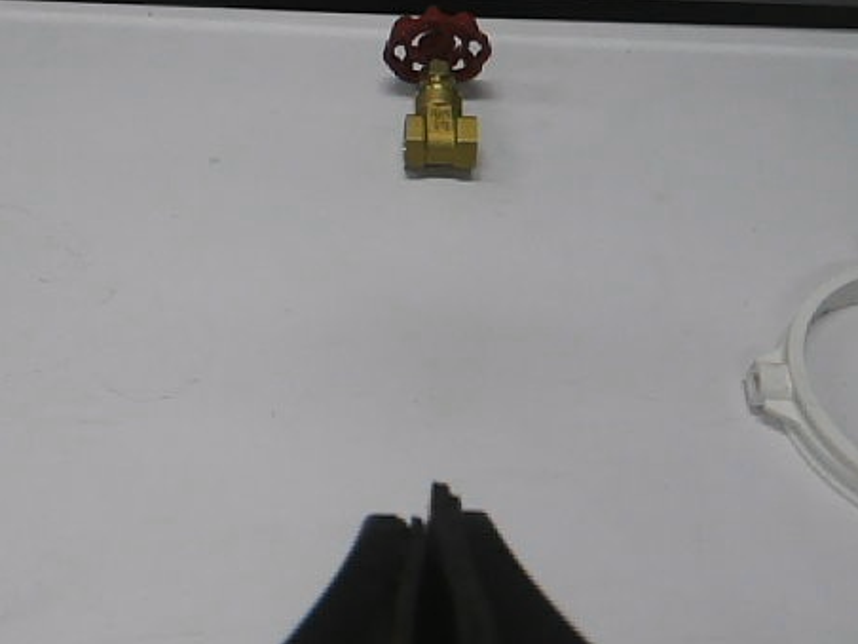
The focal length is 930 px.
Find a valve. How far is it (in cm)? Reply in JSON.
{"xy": [435, 50], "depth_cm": 46.0}
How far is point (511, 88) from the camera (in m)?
0.490
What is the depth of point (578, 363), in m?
0.390
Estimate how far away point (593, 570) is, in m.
0.336
